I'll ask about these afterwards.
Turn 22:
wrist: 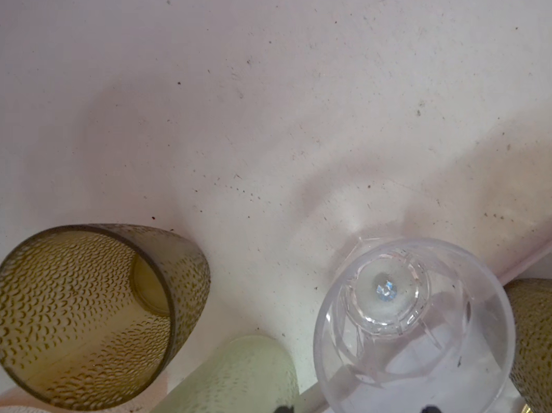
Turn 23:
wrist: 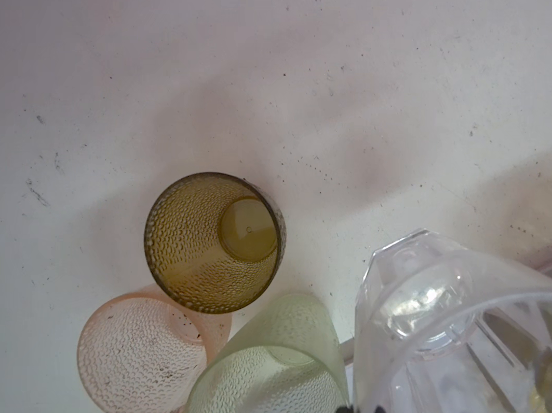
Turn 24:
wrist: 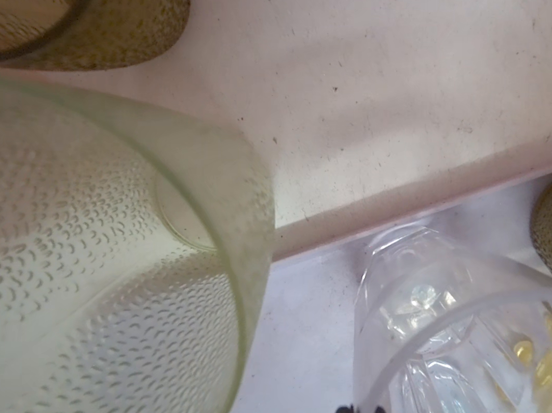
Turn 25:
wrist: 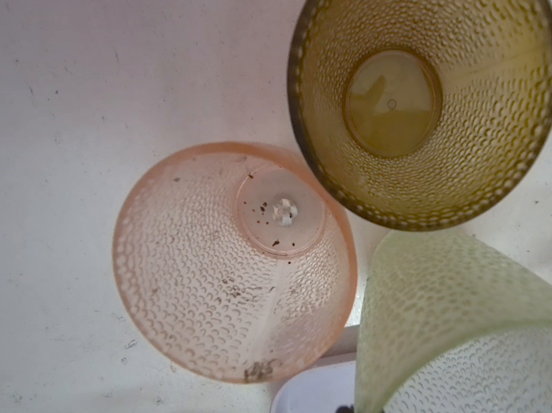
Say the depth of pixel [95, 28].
183 millimeters

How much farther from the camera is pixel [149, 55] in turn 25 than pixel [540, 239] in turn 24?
37 millimeters

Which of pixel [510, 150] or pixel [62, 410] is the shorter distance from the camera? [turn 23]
pixel [510, 150]

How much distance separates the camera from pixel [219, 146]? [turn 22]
228 millimeters

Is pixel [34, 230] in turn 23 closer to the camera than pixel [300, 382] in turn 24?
nope

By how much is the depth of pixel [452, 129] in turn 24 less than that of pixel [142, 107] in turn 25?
32 millimeters

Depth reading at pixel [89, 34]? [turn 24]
103 millimeters

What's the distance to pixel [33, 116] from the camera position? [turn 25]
198 millimeters

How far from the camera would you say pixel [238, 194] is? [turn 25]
183 millimeters

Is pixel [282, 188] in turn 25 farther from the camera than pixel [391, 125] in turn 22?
nope

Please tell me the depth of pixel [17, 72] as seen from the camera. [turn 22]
246 millimeters

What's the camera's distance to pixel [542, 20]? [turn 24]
139 millimeters

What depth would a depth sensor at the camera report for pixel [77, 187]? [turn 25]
202 millimeters

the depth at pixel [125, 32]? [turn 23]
289 millimeters

